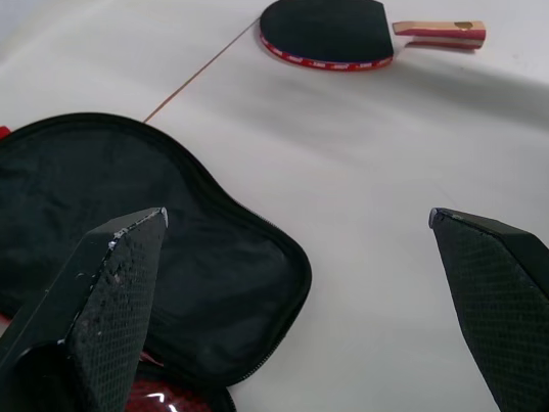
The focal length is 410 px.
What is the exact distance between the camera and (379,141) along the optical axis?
34.6 cm

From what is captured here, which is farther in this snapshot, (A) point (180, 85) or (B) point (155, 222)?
(A) point (180, 85)

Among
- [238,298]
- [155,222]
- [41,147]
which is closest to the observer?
[155,222]

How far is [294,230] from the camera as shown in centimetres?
28.8

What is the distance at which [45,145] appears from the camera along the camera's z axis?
30.1cm

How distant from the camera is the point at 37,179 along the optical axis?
28.4cm

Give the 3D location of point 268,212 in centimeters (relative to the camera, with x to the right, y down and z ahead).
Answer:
(-0.5, 0.4, 29.5)

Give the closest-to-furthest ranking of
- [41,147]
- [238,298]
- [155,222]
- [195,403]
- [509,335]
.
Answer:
[509,335], [155,222], [195,403], [238,298], [41,147]

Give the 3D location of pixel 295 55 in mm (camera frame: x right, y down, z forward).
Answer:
(21, -153, 404)

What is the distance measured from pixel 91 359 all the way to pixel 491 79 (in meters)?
0.47

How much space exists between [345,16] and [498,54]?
0.18m

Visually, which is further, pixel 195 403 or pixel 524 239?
pixel 195 403

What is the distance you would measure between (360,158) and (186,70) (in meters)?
0.19

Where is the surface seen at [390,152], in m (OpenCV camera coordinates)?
(0.096, -0.045, 0.337)

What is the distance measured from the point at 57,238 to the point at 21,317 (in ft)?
0.75

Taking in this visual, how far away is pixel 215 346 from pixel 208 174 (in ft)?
0.41

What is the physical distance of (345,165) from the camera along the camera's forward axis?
1.065 feet

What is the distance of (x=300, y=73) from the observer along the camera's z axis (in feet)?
1.32

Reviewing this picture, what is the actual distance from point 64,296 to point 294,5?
0.48 m

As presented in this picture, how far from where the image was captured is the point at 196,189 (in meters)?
0.29

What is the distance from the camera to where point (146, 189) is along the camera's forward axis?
0.29 m

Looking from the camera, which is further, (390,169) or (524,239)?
(390,169)

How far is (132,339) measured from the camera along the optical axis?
0.08 m
